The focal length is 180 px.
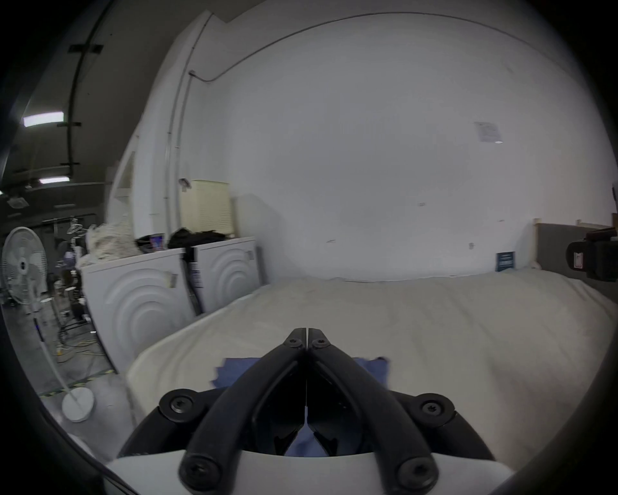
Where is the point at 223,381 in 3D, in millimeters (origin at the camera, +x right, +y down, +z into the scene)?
(-221, 343, 360)

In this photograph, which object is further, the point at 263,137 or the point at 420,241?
the point at 263,137

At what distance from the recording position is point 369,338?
514mm

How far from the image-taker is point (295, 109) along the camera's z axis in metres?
1.246

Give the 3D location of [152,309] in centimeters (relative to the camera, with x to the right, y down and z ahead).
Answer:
(-74.9, 29.0, 63.5)

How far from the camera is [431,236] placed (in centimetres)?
101.3

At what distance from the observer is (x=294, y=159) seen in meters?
1.326

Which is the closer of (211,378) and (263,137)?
(211,378)

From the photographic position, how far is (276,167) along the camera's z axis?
139.8cm

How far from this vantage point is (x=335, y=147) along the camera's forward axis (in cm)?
118.5

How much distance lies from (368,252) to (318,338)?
3.874 ft

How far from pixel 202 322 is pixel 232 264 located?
1.795 feet

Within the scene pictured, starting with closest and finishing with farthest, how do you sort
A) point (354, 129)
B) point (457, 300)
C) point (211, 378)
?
point (211, 378) < point (457, 300) < point (354, 129)

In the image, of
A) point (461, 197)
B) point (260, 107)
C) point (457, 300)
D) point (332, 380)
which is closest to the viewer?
point (332, 380)

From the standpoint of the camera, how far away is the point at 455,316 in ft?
1.626

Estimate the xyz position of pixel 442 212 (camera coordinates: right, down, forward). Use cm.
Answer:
(85.5, -22.9, 96.3)

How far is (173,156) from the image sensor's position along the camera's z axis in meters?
1.448

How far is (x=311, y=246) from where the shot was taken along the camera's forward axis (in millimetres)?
1374

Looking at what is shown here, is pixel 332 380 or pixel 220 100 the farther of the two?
pixel 220 100

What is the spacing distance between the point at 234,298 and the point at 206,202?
2.492ft

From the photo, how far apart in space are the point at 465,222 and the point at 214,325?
1.515m

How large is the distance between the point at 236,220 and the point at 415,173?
1.549 metres

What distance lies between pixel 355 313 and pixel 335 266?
2.079 ft
